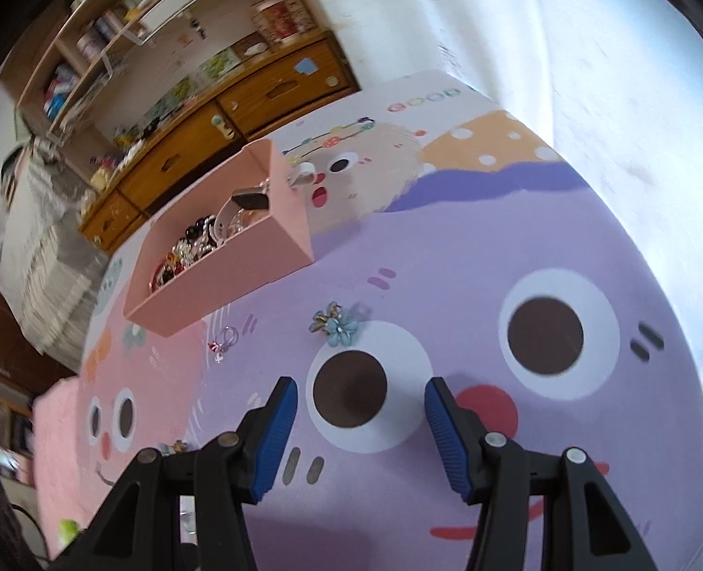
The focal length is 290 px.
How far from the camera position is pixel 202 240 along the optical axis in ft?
0.856

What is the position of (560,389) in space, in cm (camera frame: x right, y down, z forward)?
(9.3, 4.4, 9.9)

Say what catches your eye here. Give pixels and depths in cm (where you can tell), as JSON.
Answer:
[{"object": "red-charm ring", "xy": [225, 343]}, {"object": "pink box", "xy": [217, 284], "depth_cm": 18.8}, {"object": "flower clip", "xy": [338, 328], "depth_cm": 15.1}]

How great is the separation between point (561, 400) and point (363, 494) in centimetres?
10.1

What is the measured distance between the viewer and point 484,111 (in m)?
0.213

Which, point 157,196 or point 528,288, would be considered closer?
point 528,288

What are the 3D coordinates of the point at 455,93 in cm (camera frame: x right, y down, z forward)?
(10.7, -20.7, 24.6)

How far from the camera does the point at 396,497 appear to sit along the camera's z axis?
103mm

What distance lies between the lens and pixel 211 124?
667mm

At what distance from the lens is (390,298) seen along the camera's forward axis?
156 mm

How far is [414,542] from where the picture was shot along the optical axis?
88 mm

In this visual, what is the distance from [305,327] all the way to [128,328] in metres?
0.265

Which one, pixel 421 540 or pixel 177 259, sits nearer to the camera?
pixel 421 540

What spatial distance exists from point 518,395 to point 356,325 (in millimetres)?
91

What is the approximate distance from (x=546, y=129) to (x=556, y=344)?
169mm

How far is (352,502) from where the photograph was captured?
109mm

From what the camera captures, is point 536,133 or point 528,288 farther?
point 536,133

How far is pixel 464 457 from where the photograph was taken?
0.214 ft
